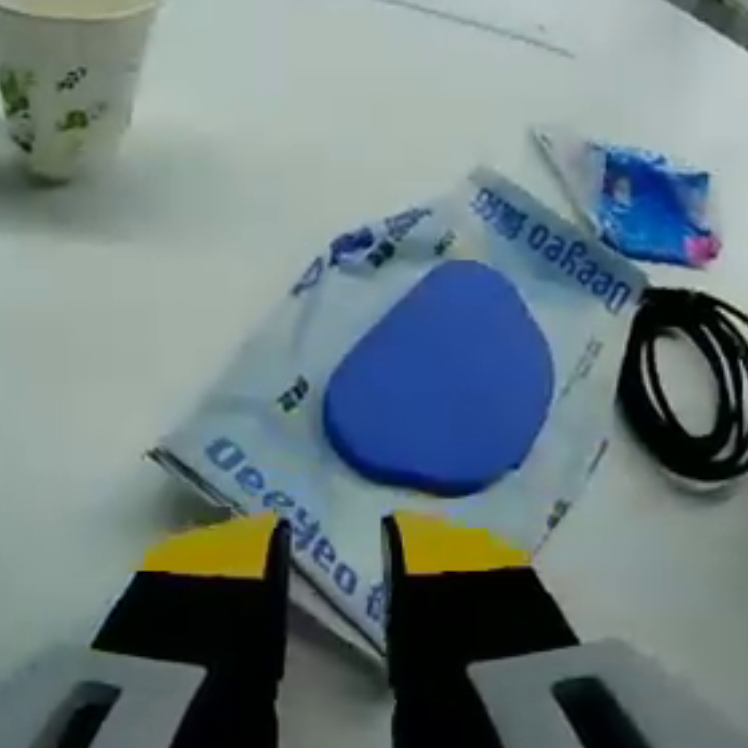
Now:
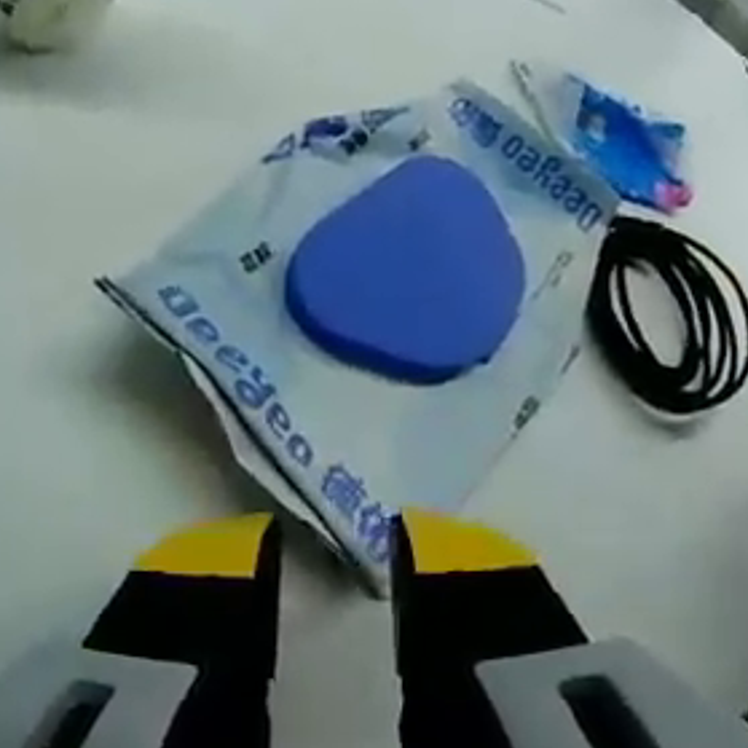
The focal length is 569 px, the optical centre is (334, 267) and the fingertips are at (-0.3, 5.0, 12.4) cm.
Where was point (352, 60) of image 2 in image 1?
[373, 147]
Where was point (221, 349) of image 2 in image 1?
[267, 496]
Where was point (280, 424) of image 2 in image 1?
[326, 557]
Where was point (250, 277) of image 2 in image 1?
[290, 416]
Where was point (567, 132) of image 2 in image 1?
[593, 203]
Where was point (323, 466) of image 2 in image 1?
[366, 588]
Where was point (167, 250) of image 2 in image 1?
[209, 401]
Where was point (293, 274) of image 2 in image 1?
[329, 405]
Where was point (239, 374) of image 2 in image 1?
[286, 517]
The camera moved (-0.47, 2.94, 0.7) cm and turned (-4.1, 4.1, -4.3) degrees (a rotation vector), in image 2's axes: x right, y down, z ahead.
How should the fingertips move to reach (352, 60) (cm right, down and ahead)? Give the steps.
Same point in image 1: (373, 147)
Lens distortion: too large to triangulate
Depth by eye ≈ 27.4 cm
Right of the camera ≈ 0.9 cm
Down from the camera ≈ -10.5 cm
From the fingertips = (right, down, depth) − fingertips = (0.9, -10.5, 27.4) − (-0.3, 5.0, 12.4) = (1.2, -15.5, 15.0) cm
Is that point where the fingertips would close? no
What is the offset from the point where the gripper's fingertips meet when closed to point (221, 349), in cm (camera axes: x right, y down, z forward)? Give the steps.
Same point in image 1: (267, 496)
Lens distortion: too large to triangulate
Depth by eye ≈ 13.8 cm
Right of the camera = (x − centre x) × depth / focal length = (221 − 334) × 13.8 / 569 = -2.7 cm
Down from the camera = (y − centre y) × depth / focal length = (349 − 267) × 13.8 / 569 = 2.0 cm
From the fingertips = (right, down, depth) − fingertips = (-2.7, 2.0, 13.8) − (-0.3, 5.0, 12.4) = (-2.4, -3.0, 1.4) cm
Is that point where the fingertips would close? no
